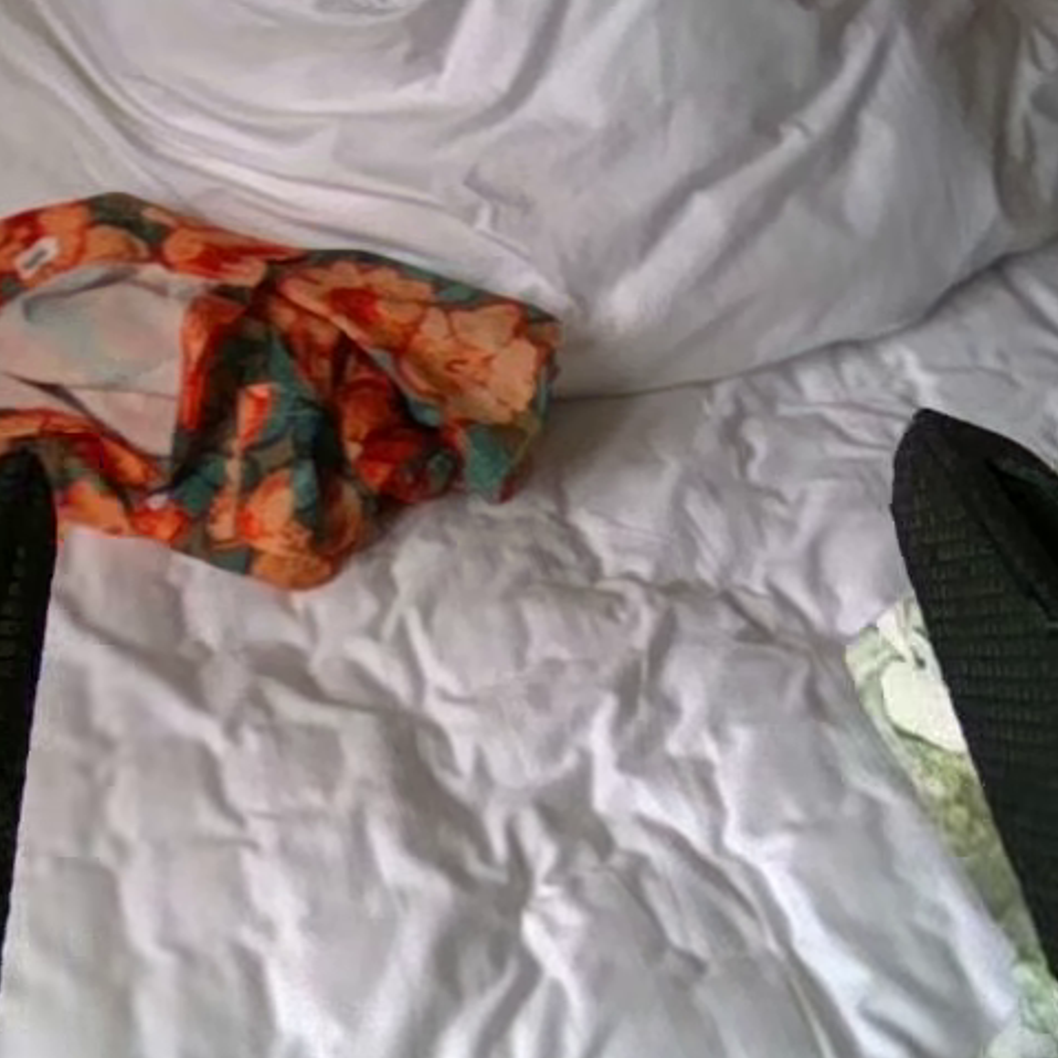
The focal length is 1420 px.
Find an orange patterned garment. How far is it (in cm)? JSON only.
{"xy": [361, 369], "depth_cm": 85.9}
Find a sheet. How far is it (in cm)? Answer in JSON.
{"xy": [509, 948], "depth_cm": 66.9}
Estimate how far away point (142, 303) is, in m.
0.921
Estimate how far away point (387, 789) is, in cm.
74.4
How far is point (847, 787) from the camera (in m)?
0.718
